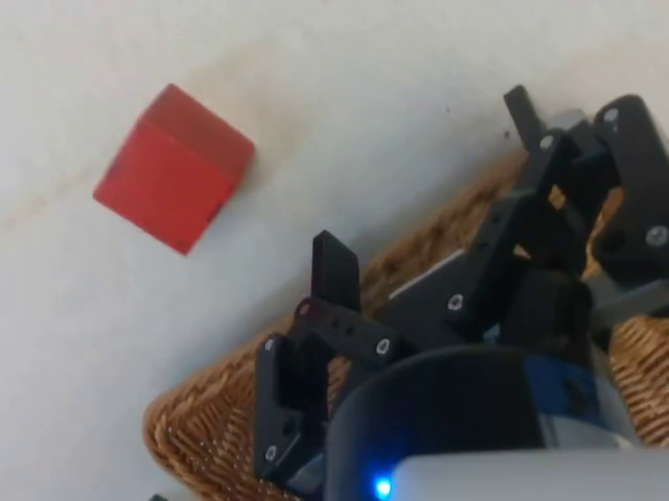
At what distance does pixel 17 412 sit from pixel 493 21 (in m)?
0.378

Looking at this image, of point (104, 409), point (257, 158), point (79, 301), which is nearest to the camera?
point (257, 158)

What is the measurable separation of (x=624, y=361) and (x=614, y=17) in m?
0.190

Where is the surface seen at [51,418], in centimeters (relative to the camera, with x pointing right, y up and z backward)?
(-19.0, -10.4, -42.8)

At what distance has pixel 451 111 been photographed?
0.310 meters

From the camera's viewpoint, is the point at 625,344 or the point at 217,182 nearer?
the point at 217,182

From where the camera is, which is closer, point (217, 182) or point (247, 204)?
point (217, 182)

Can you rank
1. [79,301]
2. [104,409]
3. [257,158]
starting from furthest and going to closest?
[104,409]
[79,301]
[257,158]

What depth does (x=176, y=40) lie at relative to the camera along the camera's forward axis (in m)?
0.298

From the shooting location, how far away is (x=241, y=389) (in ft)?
1.277

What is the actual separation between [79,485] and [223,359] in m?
0.223

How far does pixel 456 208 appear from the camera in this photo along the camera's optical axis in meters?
0.274

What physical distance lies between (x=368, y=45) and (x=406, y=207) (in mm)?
86

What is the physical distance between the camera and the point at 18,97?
31.5 centimetres

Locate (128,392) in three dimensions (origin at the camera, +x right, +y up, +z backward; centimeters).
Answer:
(-13.5, -8.5, -41.4)

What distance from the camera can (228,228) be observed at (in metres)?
0.349

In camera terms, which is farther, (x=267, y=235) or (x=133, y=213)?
(x=267, y=235)

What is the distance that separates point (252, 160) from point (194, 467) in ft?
0.571

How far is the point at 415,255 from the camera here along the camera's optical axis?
0.927 feet

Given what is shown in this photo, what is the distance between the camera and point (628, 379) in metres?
0.363

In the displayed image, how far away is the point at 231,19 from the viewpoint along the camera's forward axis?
292 millimetres

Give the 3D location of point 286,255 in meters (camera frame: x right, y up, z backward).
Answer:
(-0.028, 0.004, -0.356)

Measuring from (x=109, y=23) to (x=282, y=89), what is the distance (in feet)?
0.275
